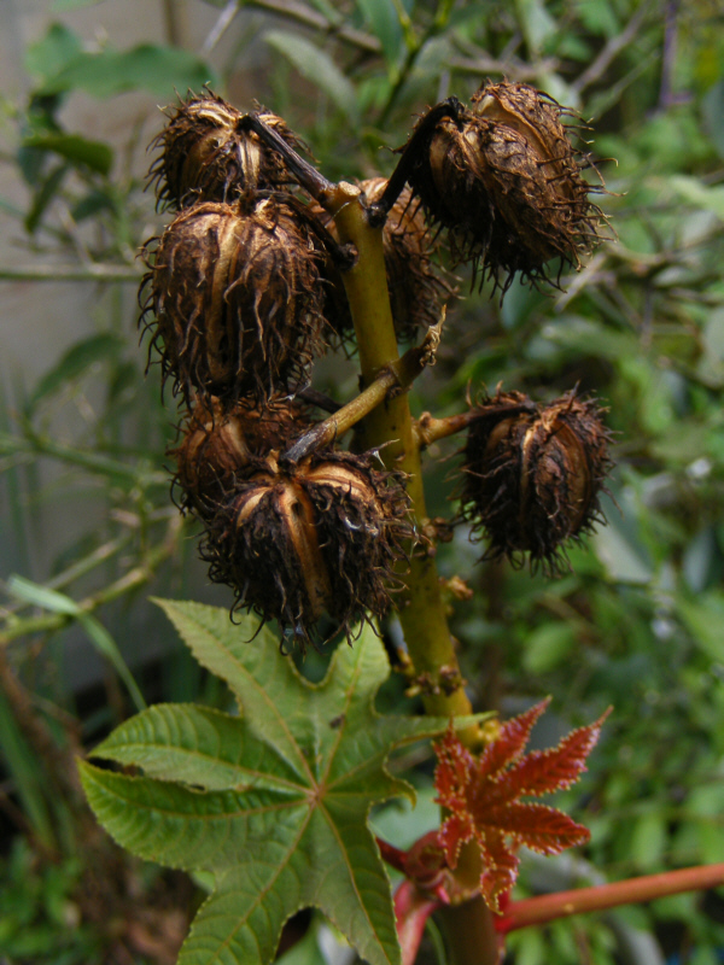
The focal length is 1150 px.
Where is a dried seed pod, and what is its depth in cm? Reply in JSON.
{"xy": [310, 541], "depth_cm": 12.9}
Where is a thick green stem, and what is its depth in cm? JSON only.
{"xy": [397, 454], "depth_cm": 13.9}
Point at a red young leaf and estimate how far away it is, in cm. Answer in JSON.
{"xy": [500, 794], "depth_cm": 15.2}
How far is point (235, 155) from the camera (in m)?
0.13
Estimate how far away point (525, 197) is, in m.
0.13
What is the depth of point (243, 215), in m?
0.13
